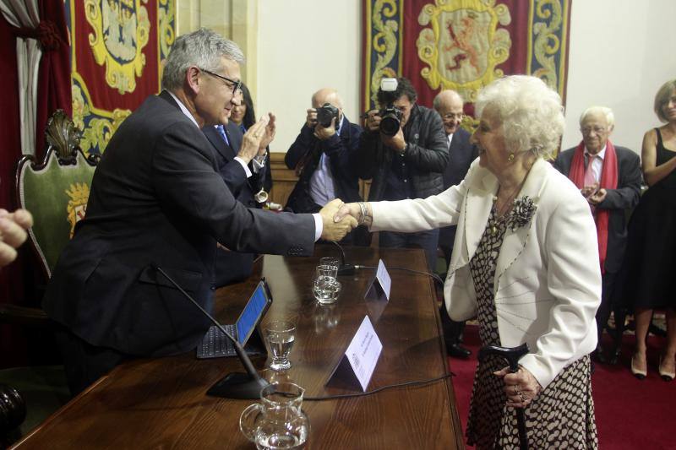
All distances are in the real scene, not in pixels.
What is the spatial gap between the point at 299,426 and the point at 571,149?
9.87ft

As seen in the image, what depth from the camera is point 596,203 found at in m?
3.13

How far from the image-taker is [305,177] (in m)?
3.17

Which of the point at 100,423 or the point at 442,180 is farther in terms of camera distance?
the point at 442,180

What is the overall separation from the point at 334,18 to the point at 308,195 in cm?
225

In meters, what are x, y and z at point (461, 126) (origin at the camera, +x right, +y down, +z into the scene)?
(1.05, -0.84, 4.64)

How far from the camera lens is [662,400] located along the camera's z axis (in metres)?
2.82

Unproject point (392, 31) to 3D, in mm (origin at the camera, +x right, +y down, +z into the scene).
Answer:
(465, -1649, 4676)

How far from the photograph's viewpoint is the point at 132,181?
138cm

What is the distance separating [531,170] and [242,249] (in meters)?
0.83

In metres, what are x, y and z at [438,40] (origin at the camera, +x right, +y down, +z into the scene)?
(0.86, -1.57, 4.66)

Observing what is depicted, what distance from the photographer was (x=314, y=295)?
1841mm

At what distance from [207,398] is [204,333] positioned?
297 mm

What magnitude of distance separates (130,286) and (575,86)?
4.33 m

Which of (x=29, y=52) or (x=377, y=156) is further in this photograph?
(x=377, y=156)

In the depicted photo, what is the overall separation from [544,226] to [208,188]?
87cm

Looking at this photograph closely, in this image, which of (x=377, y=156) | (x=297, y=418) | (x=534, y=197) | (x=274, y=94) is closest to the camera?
(x=297, y=418)

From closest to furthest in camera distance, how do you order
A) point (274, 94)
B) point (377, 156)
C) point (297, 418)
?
point (297, 418), point (377, 156), point (274, 94)

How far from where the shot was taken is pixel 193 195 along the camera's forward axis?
4.44ft

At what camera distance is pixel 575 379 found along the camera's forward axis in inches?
60.4

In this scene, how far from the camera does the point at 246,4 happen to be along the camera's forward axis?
447 cm

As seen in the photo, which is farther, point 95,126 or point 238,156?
point 95,126

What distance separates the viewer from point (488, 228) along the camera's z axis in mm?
1634
